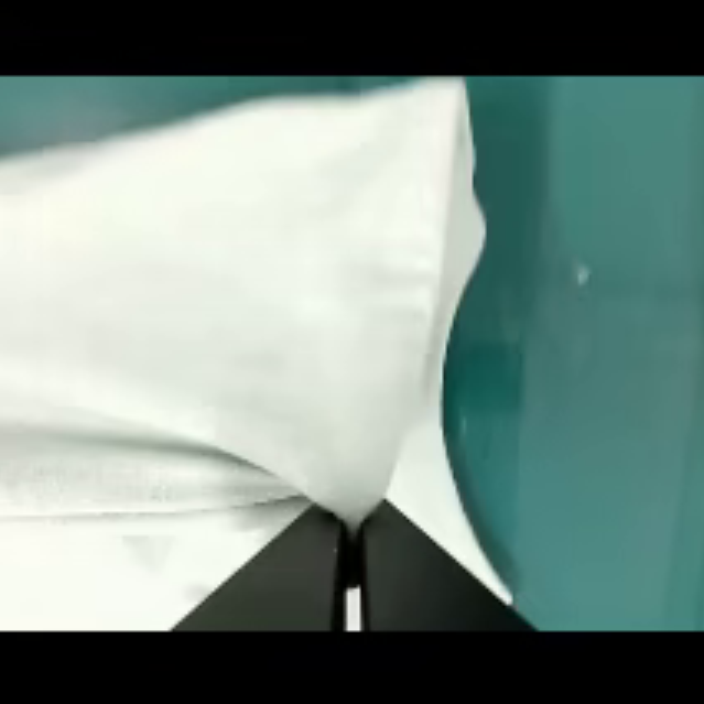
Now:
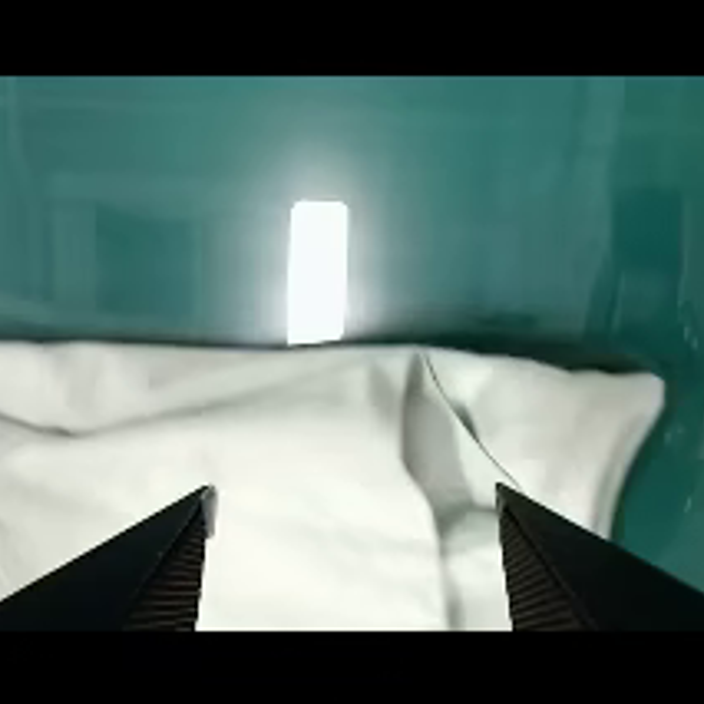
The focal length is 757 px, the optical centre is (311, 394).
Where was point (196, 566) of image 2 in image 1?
on the gripper
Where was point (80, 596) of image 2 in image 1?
on the gripper
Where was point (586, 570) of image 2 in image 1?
on the gripper
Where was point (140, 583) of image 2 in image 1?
on the gripper
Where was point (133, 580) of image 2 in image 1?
on the gripper
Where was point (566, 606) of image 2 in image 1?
on the gripper
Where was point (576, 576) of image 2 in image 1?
on the gripper
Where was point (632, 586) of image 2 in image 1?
on the gripper
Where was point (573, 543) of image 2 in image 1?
on the gripper
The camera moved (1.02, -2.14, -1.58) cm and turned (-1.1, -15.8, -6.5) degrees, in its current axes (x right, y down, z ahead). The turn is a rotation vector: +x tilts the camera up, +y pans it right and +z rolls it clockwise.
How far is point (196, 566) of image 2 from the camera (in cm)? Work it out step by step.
Match in image 1: it moves with the camera, so can't triangulate
Estimated depth ≈ 15.5 cm
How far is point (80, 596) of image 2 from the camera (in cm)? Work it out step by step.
Match in image 1: it moves with the camera, so can't triangulate
Estimated depth ≈ 11.4 cm
